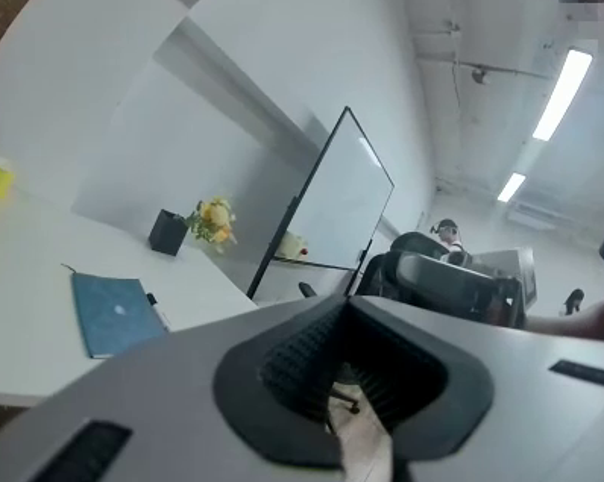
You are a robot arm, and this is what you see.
The z-distance from the camera to pixel (x=513, y=235) is 395 centimeters.
The camera sees pixel (x=214, y=61) at a depth of 77 centimeters.
From where the picture was taken, pixel (x=319, y=209) is about 129 centimeters away.
Pixel (x=513, y=235) and pixel (x=319, y=209) are 539 centimeters apart.
The segment joining pixel (x=276, y=325) and pixel (x=214, y=61) has a length of 109 centimeters.
Relative to the camera, pixel (x=542, y=155) is deeper than pixel (x=155, y=162) by 136 centimeters.
